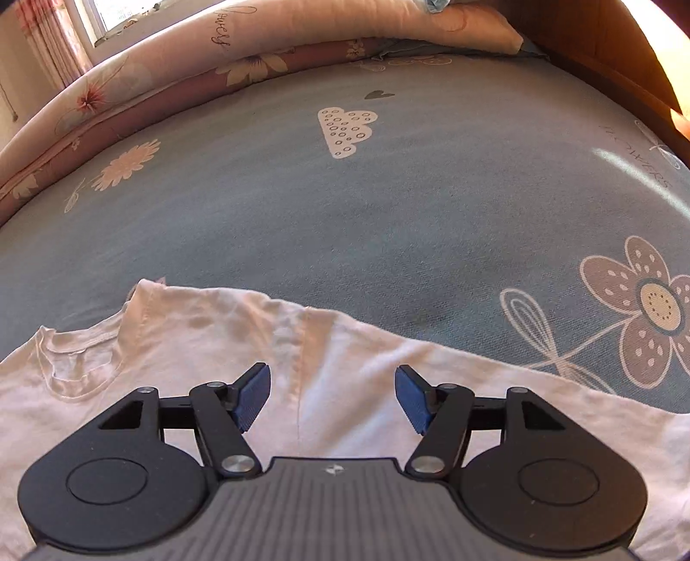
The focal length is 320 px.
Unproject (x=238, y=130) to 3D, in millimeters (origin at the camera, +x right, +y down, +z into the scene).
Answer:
(-137, -237, 400)

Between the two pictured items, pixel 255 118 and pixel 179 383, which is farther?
pixel 255 118

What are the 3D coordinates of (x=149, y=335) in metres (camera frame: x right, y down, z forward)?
(-0.140, 0.030, 0.214)

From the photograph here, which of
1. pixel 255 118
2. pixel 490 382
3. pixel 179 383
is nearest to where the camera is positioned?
pixel 490 382

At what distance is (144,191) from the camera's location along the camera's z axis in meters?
0.362

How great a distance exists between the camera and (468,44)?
1.429ft

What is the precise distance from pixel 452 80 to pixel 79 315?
58.4cm

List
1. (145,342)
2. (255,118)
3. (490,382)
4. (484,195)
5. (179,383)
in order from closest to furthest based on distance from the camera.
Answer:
(490,382) → (179,383) → (145,342) → (484,195) → (255,118)

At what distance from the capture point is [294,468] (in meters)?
0.057

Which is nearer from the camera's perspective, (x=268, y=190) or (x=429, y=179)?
(x=429, y=179)

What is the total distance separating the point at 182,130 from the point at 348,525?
0.601 metres

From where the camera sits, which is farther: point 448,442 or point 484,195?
point 484,195

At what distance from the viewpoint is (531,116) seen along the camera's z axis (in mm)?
308

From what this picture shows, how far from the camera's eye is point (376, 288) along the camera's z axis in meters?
0.207

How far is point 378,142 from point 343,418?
27.2 cm

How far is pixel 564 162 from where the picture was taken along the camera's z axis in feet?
0.823

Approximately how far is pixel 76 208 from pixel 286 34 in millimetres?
486

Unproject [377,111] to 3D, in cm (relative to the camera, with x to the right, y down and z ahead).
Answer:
(5.4, -23.1, 35.1)

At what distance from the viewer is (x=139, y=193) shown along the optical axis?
36.3cm

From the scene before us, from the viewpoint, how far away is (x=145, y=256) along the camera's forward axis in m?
0.277

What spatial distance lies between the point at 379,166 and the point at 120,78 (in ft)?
1.979

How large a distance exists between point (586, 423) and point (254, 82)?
71.9 cm

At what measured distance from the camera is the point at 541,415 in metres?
0.071
